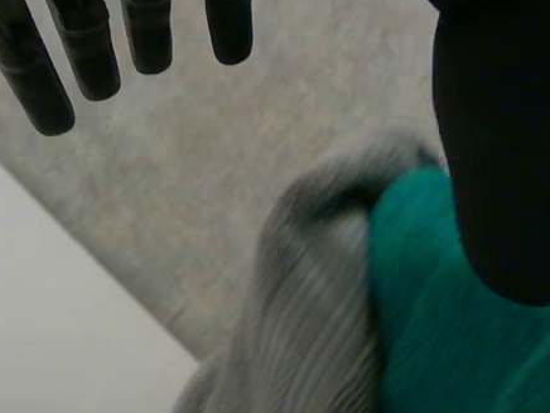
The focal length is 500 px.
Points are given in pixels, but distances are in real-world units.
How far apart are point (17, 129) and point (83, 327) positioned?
0.734 ft

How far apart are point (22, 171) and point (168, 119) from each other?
167mm

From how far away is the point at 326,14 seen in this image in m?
0.551

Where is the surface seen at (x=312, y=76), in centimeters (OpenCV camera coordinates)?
(4.0, -14.4, 55.7)

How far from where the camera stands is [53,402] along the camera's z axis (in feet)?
1.324

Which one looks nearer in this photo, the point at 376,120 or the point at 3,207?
the point at 3,207

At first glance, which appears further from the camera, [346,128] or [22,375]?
[346,128]

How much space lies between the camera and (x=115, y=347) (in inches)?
18.43

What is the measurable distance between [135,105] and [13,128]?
13.1 cm

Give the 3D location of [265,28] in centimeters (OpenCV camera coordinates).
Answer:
(-1.1, -19.2, 54.1)

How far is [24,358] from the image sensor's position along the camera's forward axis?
1.327 feet

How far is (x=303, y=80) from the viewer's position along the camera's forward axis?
555 mm

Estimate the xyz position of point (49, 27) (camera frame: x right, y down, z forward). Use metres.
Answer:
(-0.233, -0.186, 0.500)

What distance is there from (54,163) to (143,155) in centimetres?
9.5

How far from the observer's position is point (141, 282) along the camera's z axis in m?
0.549

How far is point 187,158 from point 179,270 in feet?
0.417

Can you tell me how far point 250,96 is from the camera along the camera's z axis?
54.7 cm

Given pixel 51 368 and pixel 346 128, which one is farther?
pixel 346 128

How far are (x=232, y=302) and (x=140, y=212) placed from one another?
5.81 inches

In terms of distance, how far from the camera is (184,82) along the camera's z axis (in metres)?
0.533

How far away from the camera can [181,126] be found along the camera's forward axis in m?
0.538
